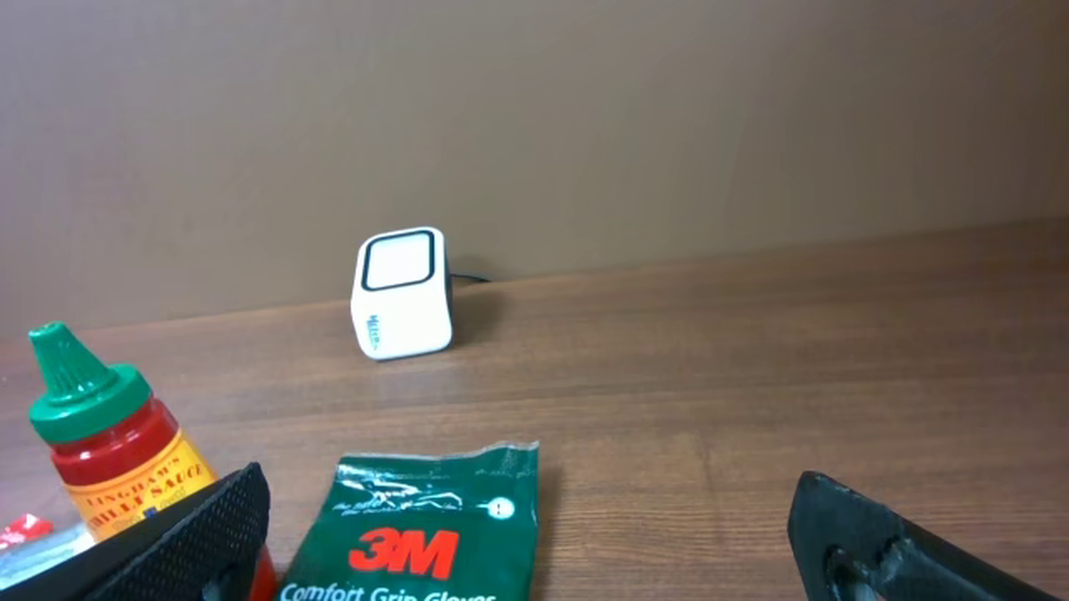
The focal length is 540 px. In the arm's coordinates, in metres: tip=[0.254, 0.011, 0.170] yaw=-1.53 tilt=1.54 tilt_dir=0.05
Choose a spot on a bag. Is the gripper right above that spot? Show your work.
Bag: pixel (421, 535)
Where the gripper would land: below the picture
Error right in the picture ≈ -0.086 m
Error up in the picture ≈ 0.142 m
Picture right, in the arm's axes = (cos(yaw), sin(yaw)) = (cos(-1.53), sin(-1.53)) = (0.041, -0.999)
Picture up, in the arm's axes = (-sin(yaw), cos(yaw)) = (0.999, 0.041)
Move = error right · picture right + error up · picture up = -0.086 · (0.041, -0.999) + 0.142 · (0.999, 0.041) = (0.138, 0.092) m
New position = tip + move = (0.254, 0.011) + (0.138, 0.092) = (0.392, 0.103) m
Distance to move = √(0.138² + 0.092²) = 0.166 m
Lined up (within 0.02 m)? 0.166 ≥ 0.02, so no
